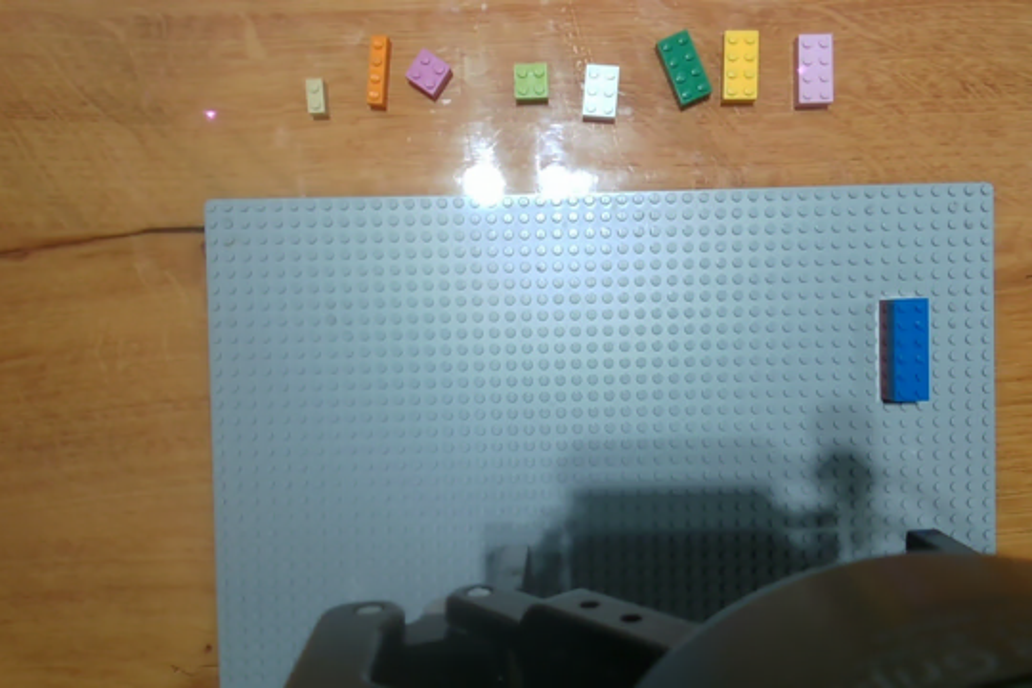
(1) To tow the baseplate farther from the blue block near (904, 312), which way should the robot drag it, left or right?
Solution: Left
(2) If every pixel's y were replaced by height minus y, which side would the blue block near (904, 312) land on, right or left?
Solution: Right
